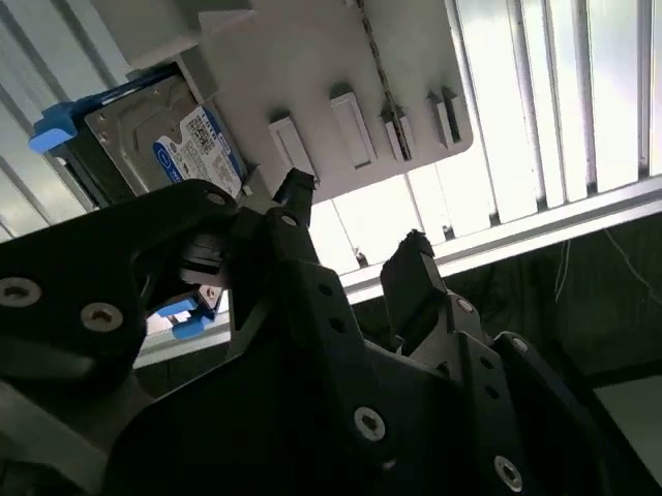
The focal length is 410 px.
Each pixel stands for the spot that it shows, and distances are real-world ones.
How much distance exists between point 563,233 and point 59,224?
14.77 inches

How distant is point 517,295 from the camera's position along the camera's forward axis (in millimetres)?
1389

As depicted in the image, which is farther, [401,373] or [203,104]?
[203,104]

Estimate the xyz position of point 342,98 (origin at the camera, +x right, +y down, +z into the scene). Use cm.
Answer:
(0.9, -10.1, 28.0)

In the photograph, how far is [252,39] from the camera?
270mm

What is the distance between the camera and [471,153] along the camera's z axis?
1.045 ft

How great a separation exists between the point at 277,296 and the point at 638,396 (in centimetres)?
198.9

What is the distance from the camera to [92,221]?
78 mm

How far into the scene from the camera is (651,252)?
1318mm

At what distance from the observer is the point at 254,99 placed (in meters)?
0.289

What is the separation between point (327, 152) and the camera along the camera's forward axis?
0.309 m

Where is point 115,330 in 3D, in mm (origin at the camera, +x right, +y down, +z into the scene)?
(-32, 13, 62)

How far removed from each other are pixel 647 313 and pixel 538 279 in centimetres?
46.2

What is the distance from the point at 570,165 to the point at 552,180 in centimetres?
1.6

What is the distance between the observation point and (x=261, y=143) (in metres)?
0.305

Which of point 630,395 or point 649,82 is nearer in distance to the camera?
point 649,82

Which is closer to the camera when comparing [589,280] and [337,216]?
[337,216]

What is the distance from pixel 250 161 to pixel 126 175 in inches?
5.92

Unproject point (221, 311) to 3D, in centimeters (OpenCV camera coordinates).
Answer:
(-10.6, 6.5, 40.5)

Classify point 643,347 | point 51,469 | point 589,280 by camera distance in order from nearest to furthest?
point 51,469, point 589,280, point 643,347

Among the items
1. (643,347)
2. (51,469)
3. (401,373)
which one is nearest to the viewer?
(51,469)

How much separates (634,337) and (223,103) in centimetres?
176.6

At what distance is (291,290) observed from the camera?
8.5cm
